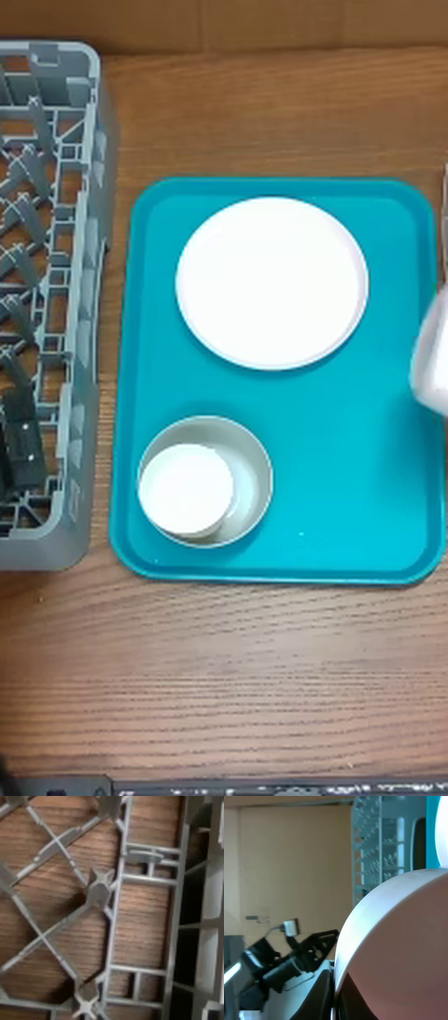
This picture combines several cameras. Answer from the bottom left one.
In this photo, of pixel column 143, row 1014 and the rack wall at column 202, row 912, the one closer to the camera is the rack wall at column 202, row 912.
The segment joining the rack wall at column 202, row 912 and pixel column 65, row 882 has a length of 95mm.
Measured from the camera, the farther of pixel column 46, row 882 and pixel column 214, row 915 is pixel column 46, row 882.
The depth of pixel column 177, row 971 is 274mm.
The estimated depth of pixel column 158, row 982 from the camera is 278mm.
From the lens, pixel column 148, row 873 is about 282mm away.
